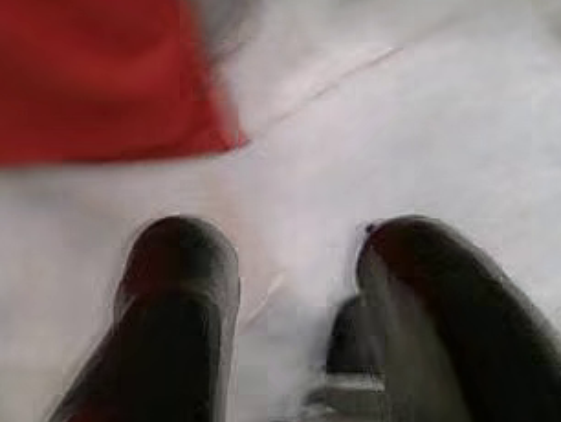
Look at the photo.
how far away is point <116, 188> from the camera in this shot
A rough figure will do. 26 in
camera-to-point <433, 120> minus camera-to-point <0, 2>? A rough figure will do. 9 in
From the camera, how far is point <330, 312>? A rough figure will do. 25 in
